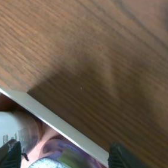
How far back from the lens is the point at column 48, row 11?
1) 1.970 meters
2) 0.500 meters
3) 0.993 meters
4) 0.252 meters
4) 0.252 meters
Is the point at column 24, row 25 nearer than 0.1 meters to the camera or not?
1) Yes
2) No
2) No
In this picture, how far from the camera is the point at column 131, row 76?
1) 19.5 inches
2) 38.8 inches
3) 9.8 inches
3) 9.8 inches
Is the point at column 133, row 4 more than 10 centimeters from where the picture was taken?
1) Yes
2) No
1) Yes
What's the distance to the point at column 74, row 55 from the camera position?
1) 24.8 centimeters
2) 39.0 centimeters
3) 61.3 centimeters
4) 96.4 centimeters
1) 24.8 centimeters
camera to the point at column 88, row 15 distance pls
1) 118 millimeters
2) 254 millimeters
2) 254 millimeters
